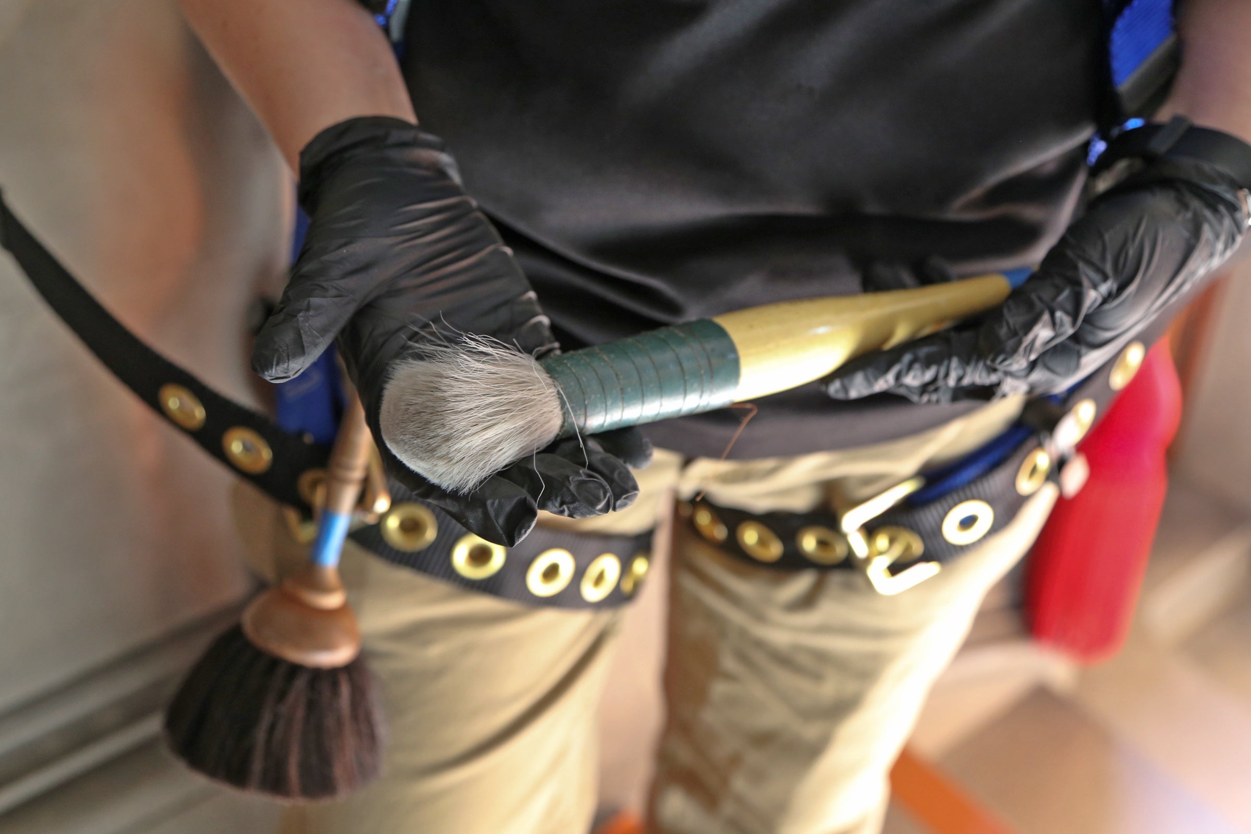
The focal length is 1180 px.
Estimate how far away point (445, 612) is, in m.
0.57
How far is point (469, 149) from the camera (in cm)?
52.4
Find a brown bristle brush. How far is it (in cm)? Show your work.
Location: (293, 672)
Endpoints: (259, 792), (357, 402)
Apparent size = sqrt((357 - 259)**2 + (792 - 402)**2) = 402 px
Real size ~ 19.0 cm
Distance = focal length * real size / apparent size = 1180 * 19.0 / 402 = 55.8 cm
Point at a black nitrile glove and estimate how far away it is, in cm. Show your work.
Location: (418, 296)
Endpoints: (309, 143), (568, 514)
Apparent size = sqrt((568 - 309)**2 + (514 - 143)**2) = 452 px
Real size ~ 17.8 cm
Distance = focal length * real size / apparent size = 1180 * 17.8 / 452 = 46.5 cm
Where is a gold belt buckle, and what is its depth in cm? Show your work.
Location: (886, 541)
Endpoints: (873, 497), (899, 593)
Apparent size = sqrt((899 - 873)**2 + (593 - 497)**2) = 99 px
Real size ~ 5.1 cm
Distance = focal length * real size / apparent size = 1180 * 5.1 / 99 = 60.8 cm
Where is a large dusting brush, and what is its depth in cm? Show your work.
Location: (639, 375)
Endpoints: (384, 430), (1005, 295)
Apparent size = sqrt((1005 - 384)**2 + (430 - 295)**2) = 636 px
Real size ~ 23.8 cm
Distance = focal length * real size / apparent size = 1180 * 23.8 / 636 = 44.2 cm
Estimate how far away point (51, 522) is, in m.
0.65
